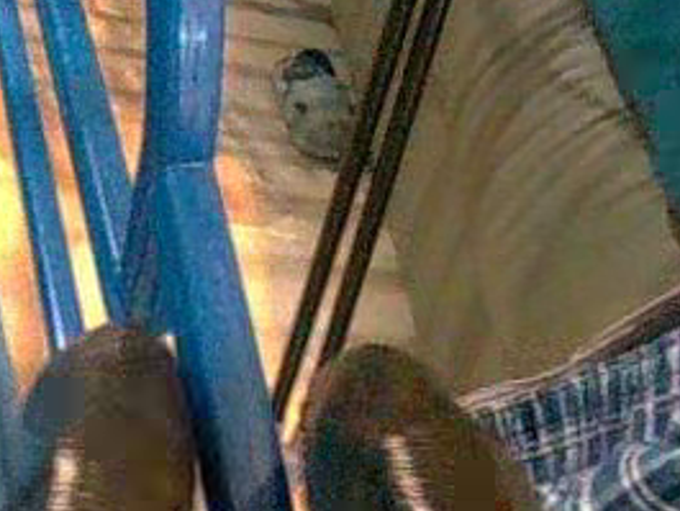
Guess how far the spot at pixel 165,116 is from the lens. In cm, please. That's 11.0 cm.
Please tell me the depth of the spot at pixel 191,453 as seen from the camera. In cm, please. About 8.5 cm.
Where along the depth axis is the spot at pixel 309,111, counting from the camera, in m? The spot at pixel 309,111 sits about 1.172 m away.
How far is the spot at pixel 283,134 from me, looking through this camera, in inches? It's 46.7 in away.
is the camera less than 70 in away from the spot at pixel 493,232 Yes
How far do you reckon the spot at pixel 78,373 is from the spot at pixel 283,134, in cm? Best guess: 110.9 cm.
